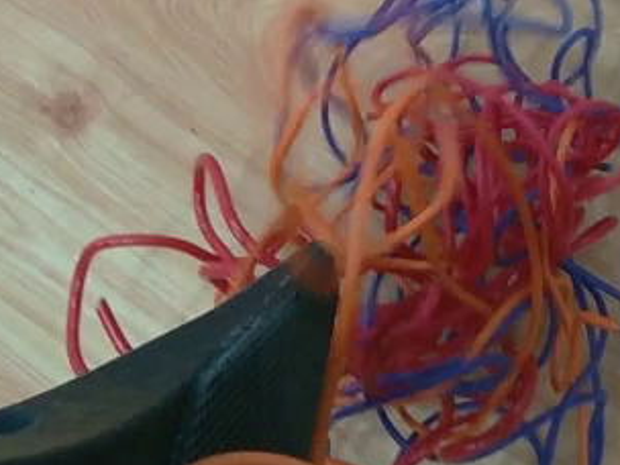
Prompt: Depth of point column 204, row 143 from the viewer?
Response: about 25.6 centimetres

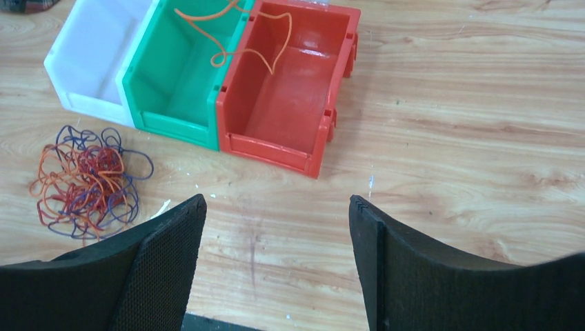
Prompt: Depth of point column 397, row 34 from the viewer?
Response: about 38.2 centimetres

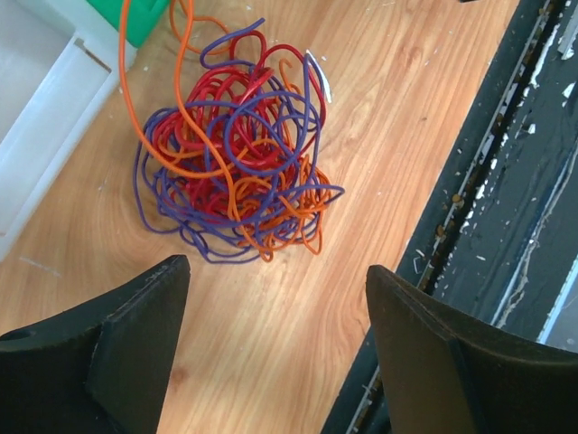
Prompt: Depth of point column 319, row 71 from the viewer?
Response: about 24.1 centimetres

